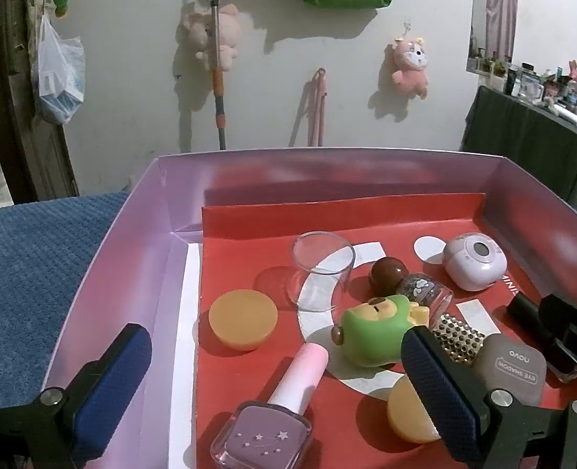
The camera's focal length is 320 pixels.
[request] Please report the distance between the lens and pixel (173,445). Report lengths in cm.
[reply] roughly 12.1 cm
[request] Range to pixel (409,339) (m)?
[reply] roughly 0.104 m
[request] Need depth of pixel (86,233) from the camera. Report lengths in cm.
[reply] roughly 25.4 cm
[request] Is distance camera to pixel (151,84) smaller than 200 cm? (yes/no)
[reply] yes
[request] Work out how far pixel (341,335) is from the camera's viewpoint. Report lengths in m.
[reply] roughly 0.155 m
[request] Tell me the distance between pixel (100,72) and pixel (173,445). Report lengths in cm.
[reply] roughly 131.0 cm
